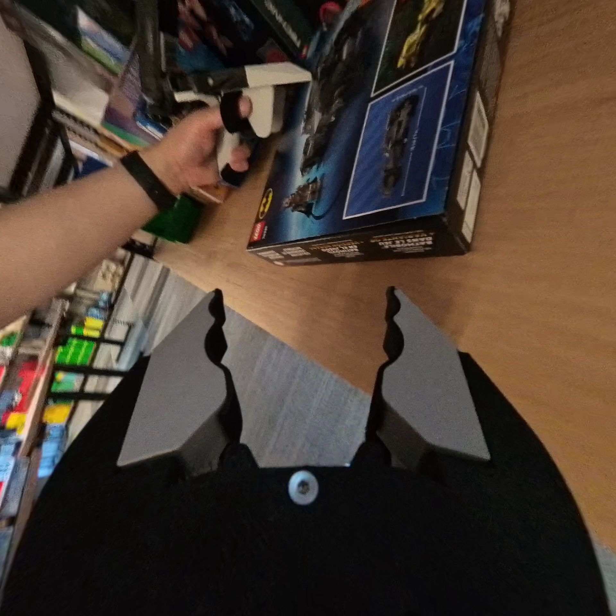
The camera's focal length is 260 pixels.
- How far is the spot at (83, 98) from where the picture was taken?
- Roughly 1344 millimeters
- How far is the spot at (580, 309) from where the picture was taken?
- Roughly 116 millimeters
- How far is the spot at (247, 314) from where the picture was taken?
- Roughly 315 millimeters
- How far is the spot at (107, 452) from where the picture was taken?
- Roughly 60 millimeters
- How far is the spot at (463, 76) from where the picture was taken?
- Roughly 137 millimeters
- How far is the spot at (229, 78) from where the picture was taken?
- Roughly 253 millimeters
